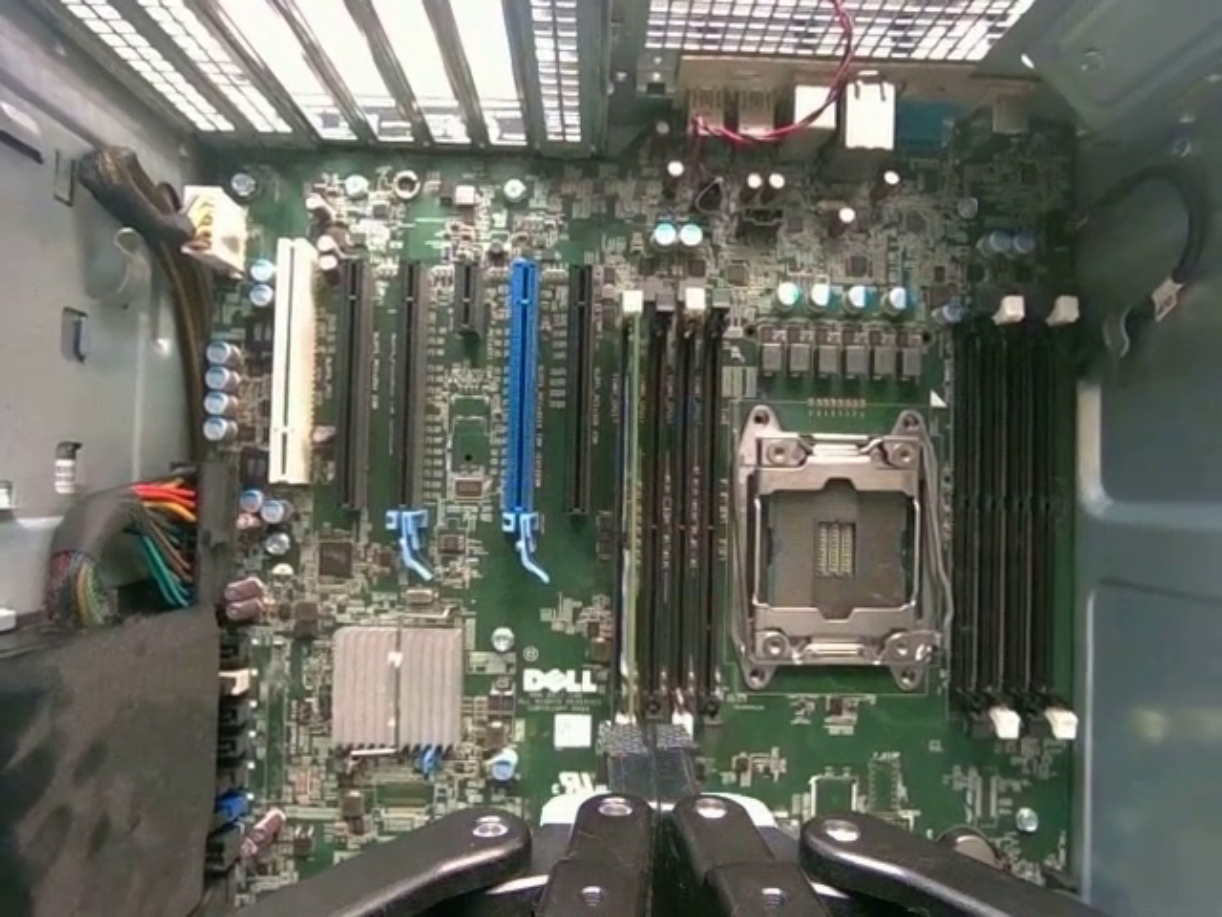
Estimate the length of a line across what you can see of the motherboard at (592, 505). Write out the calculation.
True size ~ 30.4 cm
Edge pixels: (239, 513), (1069, 495)
Apparent size = sqrt((1069 - 239)**2 + (513 - 495)**2) = 830 px
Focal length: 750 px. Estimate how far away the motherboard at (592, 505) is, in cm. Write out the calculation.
Distance = focal length * true size / apparent size = 750 * 30.4 / 830 = 27.5 cm
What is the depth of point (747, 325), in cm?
27.9
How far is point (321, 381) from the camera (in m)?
0.274
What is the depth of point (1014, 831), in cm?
27.7
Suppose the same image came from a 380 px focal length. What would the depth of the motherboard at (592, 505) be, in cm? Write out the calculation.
Distance = focal length * true size / apparent size = 380 * 30.4 / 830 = 13.9 cm
